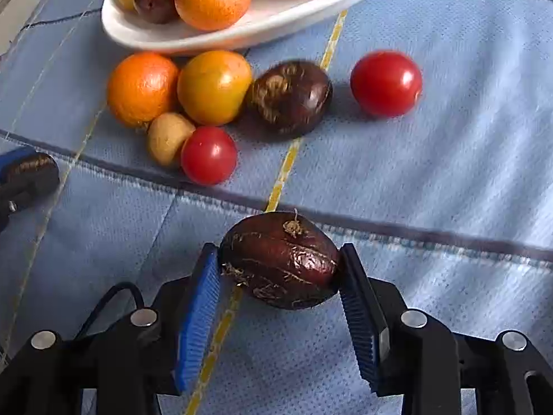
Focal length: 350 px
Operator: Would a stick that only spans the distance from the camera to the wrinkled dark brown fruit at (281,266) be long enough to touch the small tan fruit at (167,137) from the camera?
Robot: no
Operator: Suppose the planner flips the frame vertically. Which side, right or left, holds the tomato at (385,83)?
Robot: right
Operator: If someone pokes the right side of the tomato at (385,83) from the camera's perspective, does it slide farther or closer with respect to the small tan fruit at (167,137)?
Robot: closer
